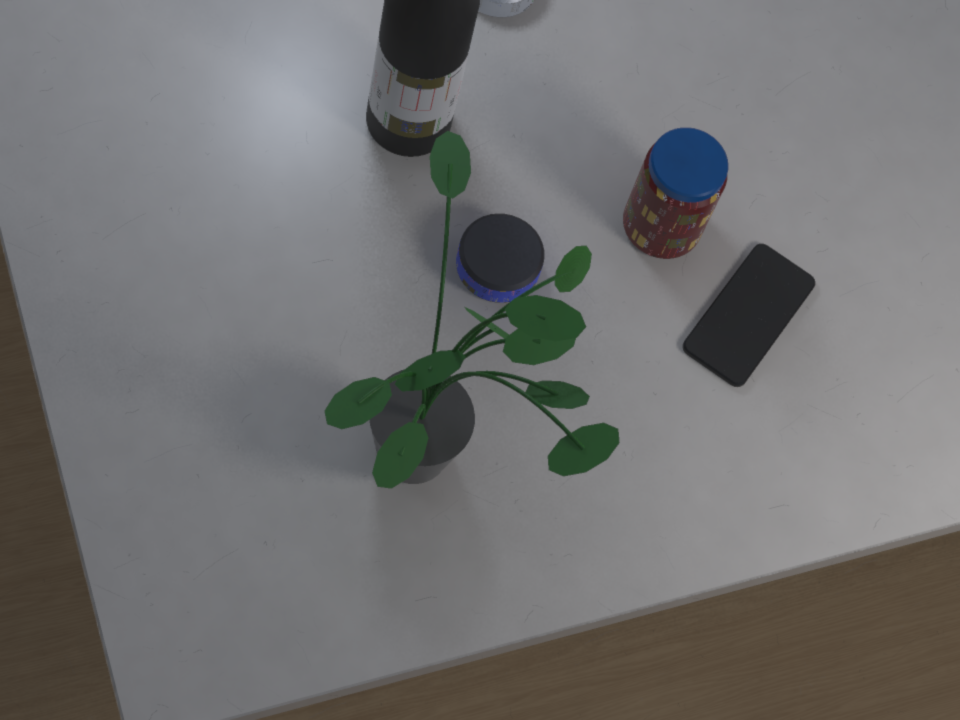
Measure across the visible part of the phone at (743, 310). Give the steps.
Real size ≈ 7.3 cm
Edge pixels: (719, 293), (778, 336)
Apparent size = √((778 - 719)² + (336 - 293)²) = 73 px
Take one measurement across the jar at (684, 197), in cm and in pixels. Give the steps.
Real size ≈ 8.0 cm
Edge pixels: (638, 174), (712, 211)
Apparent size = √((712 - 638)² + (211 - 174)²) = 83 px
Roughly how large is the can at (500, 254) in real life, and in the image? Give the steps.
Real size ≈ 8.9 cm
Edge pixels: (485, 299), (513, 216)
Apparent size = √((513 - 485)² + (299 - 216)²) = 88 px
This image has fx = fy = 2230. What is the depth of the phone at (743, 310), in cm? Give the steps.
Depth = focal length · real size / apparent size = 2230 · 7.3 / 73 = 223.0 cm
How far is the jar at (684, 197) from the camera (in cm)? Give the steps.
Depth = focal length · real size / apparent size = 2230 · 8.0 / 83 = 214.9 cm
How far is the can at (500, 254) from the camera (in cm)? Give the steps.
Depth = focal length · real size / apparent size = 2230 · 8.9 / 88 = 225.5 cm
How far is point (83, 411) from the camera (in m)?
2.108
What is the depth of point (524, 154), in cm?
227.7
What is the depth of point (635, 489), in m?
2.147
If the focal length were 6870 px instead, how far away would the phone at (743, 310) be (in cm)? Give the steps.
Depth = focal length · real size / apparent size = 6870 · 7.3 / 73 = 687.0 cm
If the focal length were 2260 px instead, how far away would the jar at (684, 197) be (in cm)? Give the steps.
Depth = focal length · real size / apparent size = 2260 · 8.0 / 83 = 217.8 cm
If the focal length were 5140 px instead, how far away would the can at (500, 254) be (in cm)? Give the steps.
Depth = focal length · real size / apparent size = 5140 · 8.9 / 88 = 519.8 cm
